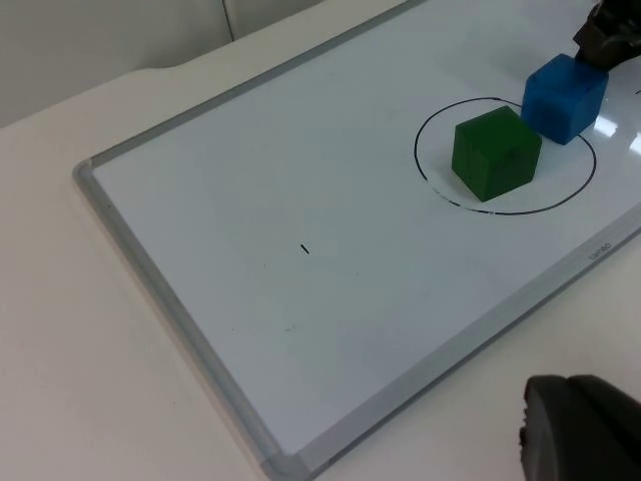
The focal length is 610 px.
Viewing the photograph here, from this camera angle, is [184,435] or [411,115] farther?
[411,115]

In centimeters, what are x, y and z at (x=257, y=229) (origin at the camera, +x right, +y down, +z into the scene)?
(-5.7, -1.9, 52.6)

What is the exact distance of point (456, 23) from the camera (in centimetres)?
69.6

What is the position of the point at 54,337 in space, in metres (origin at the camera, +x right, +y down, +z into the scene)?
(-0.209, 0.066, 0.480)

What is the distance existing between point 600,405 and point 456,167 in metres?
0.442

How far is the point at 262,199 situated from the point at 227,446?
8.91 inches

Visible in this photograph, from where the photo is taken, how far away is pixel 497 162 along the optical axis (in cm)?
48.4

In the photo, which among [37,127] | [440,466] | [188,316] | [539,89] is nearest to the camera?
[440,466]

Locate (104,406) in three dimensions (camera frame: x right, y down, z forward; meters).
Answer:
(-0.154, 0.109, 0.436)

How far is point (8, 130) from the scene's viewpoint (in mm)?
666

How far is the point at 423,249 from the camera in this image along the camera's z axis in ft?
1.614

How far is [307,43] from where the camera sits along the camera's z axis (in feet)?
2.338

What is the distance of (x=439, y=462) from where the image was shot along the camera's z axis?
384mm

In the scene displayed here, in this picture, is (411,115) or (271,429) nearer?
(271,429)

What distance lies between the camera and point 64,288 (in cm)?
51.2

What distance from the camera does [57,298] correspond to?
19.90 inches

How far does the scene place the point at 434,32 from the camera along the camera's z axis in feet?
2.260

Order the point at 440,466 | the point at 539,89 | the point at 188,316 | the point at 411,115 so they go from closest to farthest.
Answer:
1. the point at 440,466
2. the point at 188,316
3. the point at 539,89
4. the point at 411,115

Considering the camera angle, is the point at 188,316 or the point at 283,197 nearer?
the point at 188,316

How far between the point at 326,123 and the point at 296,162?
0.061 meters

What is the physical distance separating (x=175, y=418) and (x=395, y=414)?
150mm

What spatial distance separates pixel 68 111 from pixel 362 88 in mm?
320

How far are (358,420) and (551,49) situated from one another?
0.452 m
